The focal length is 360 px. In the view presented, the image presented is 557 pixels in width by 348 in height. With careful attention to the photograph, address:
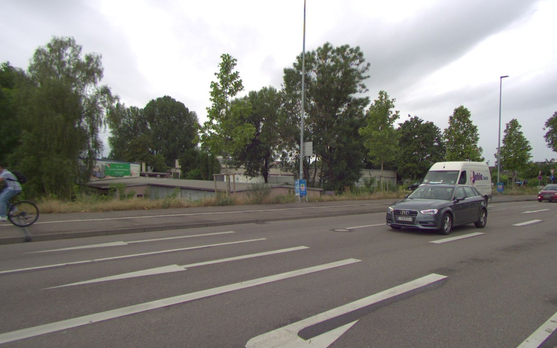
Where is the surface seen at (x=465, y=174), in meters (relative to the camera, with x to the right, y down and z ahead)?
(9.82, 0.01, 18.75)

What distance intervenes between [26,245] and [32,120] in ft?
96.4

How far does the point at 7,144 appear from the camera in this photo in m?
34.1

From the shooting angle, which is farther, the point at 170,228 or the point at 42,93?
the point at 42,93

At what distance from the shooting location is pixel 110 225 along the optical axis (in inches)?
397

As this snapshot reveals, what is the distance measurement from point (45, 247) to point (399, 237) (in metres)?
8.31

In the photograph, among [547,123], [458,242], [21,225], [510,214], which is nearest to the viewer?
[458,242]

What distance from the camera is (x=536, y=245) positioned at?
826cm

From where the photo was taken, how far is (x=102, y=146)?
128 ft

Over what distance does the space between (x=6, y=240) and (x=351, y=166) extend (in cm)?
3582

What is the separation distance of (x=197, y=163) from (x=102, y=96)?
37.6 m

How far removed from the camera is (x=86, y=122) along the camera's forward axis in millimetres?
36275

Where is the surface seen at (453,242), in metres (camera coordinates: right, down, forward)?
(4.18, 1.57, 8.52)

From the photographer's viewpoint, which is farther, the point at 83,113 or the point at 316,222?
the point at 83,113

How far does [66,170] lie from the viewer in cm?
3338

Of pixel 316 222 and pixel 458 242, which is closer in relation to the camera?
pixel 458 242

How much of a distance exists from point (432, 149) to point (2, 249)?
3113 inches

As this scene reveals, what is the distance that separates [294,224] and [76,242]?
6.34 meters

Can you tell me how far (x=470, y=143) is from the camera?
33501 millimetres

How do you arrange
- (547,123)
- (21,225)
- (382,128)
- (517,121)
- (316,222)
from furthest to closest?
(547,123) > (517,121) > (382,128) > (316,222) > (21,225)

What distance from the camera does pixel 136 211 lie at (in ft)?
44.1

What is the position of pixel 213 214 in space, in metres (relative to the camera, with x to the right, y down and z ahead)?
(-2.45, 1.47, 13.54)

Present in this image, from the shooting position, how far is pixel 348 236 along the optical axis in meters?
9.50
